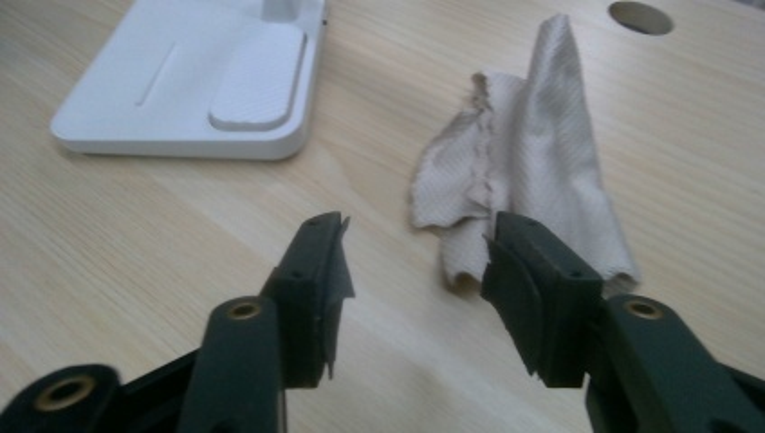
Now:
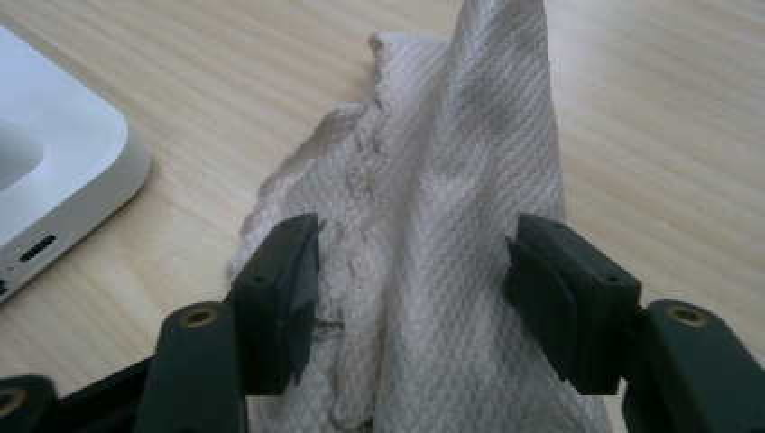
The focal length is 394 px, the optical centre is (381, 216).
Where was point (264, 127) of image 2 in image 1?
[415, 121]
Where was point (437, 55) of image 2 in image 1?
[517, 82]
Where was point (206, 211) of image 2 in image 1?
[392, 164]
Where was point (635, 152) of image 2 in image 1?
[641, 142]
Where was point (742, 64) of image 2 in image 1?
[707, 94]
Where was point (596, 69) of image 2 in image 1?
[612, 95]
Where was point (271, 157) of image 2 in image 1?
[423, 138]
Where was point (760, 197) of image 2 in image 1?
[720, 168]
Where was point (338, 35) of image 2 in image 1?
[448, 72]
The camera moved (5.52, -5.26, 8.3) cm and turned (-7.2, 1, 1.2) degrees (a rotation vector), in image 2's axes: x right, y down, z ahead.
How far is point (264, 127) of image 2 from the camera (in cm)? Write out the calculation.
Same point in image 1: (415, 121)
Lens distortion: small
Corrected for the turn = (415, 121) rotated by (7.2, -1, -1.2) degrees = (407, 66)
Shift in x = 407 - 264 = 143 px
Pixels from centre = 407 - 381 = 26 px
Depth = (focal length · move right - pixels from centre · move ahead) / shift = (394 · 5.52 - 26 · 8.3) / 143 = (2174.88 - 215.8) / 143 = 1959.08 / 143 = 13.7 cm
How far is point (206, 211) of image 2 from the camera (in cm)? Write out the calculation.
Same point in image 1: (392, 164)
Lens distortion: small
Corrected for the turn = (392, 164) rotated by (7.2, -1, -1.2) degrees = (384, 112)
Shift in x = 384 - 206 = 178 px
Pixels from centre = 384 - 381 = 3 px
Depth = (focal length · move right - pixels from centre · move ahead) / shift = (394 · 5.52 - 3 · 8.3) / 178 = (2174.88 - 24.9) / 178 = 2149.98 / 178 = 12.1 cm
